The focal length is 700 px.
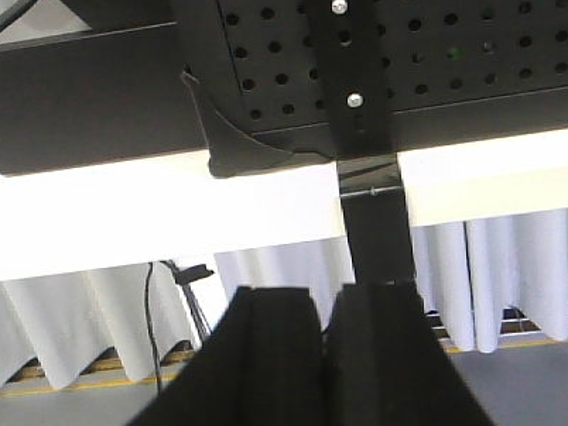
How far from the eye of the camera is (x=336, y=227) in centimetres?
33.7

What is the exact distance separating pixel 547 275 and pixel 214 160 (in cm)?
103.1

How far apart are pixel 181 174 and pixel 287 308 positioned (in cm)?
27.5

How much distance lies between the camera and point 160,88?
36.4cm

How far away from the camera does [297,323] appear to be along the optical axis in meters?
0.101

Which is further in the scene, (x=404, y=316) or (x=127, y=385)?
(x=127, y=385)

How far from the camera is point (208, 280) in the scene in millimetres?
708

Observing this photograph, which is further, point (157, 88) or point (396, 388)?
point (157, 88)

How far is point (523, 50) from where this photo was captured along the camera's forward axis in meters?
0.306

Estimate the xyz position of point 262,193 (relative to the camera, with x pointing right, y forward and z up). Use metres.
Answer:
(-0.011, 0.344, 0.009)

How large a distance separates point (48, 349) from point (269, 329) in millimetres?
1422

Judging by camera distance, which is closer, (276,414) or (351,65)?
(276,414)

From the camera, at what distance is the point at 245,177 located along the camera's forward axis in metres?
0.356

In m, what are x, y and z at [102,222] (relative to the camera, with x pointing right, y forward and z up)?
(-0.090, 0.353, -0.004)

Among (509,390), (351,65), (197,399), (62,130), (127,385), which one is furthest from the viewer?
(127,385)

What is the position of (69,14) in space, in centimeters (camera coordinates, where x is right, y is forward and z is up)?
(-12.3, 40.2, 11.5)

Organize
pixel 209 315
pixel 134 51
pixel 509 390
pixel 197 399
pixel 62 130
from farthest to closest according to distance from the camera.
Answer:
pixel 509 390, pixel 209 315, pixel 62 130, pixel 134 51, pixel 197 399

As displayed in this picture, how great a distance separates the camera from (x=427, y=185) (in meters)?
0.324

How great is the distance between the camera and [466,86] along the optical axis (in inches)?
12.52

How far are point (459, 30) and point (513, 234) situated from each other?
100.0 centimetres

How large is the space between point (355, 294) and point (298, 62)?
228mm

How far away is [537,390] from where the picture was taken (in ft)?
4.111

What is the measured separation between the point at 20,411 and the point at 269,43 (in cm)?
134.5
